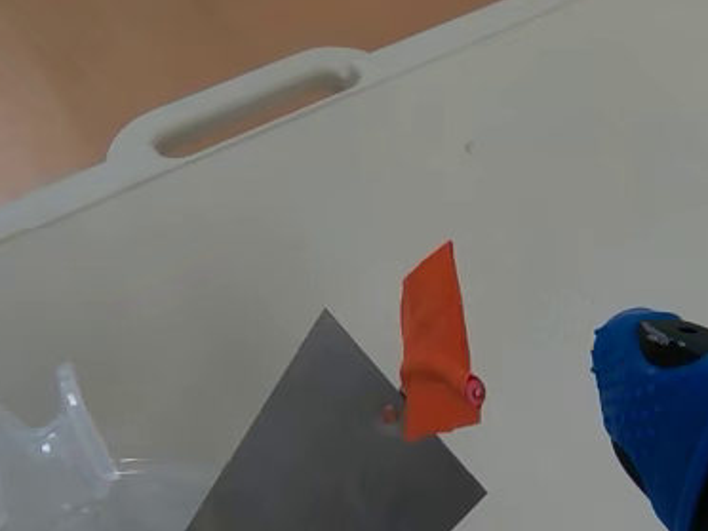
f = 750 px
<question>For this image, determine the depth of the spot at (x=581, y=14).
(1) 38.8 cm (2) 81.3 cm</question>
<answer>(1) 38.8 cm</answer>
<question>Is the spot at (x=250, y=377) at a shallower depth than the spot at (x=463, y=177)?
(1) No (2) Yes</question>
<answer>(2) Yes</answer>
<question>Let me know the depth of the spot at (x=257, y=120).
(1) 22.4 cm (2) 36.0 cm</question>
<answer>(2) 36.0 cm</answer>
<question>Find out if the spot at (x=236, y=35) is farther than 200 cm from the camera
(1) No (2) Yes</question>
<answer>(1) No</answer>
